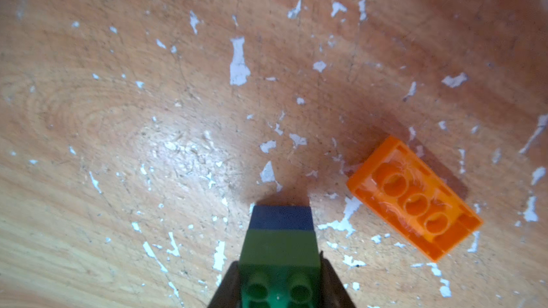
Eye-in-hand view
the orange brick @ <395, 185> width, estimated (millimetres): 31
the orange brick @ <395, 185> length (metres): 0.065
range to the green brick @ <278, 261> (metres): 0.083
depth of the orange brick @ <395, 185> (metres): 0.108
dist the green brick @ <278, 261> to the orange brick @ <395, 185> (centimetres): 6.7
